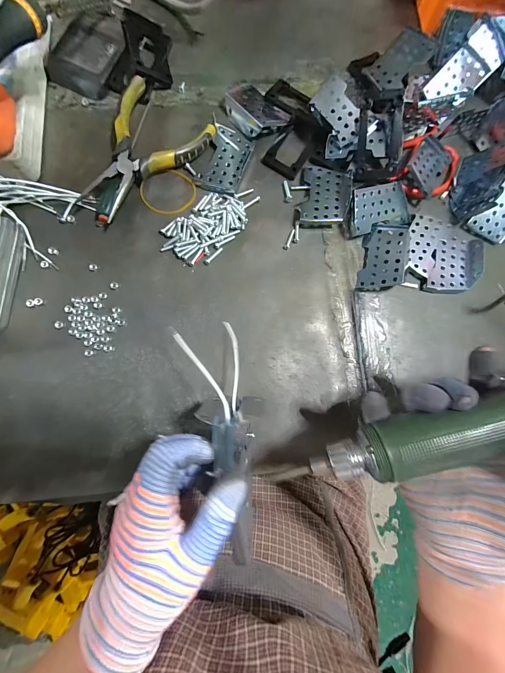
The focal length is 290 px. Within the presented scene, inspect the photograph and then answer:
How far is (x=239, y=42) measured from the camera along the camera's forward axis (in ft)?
1.114

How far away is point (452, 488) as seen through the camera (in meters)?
0.205

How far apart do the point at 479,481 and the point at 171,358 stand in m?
0.261

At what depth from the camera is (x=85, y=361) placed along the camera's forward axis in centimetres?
27.0

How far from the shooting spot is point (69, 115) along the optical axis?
0.309 meters

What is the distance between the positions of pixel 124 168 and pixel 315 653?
1.371 feet

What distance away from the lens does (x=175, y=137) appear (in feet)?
1.027

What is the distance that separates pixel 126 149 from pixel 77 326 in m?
0.179

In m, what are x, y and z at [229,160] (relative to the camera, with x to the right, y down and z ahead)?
(-0.024, -0.188, 0.307)

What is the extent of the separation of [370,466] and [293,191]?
0.902ft

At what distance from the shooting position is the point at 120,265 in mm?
288

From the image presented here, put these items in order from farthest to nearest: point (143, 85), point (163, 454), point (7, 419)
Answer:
point (143, 85) > point (7, 419) > point (163, 454)

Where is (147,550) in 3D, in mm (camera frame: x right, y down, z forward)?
(-63, 128, 171)

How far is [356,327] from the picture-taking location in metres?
0.297

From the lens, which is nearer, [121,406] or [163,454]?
[163,454]

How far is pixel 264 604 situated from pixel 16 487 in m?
0.244

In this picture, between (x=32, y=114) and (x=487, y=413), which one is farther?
(x=32, y=114)

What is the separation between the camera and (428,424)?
193 millimetres

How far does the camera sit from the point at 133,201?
0.979ft

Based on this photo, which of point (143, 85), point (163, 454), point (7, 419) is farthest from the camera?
point (143, 85)

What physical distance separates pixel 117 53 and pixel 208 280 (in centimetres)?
26.8

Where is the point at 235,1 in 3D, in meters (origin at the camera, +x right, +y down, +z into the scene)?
(-0.021, -0.413, 0.354)
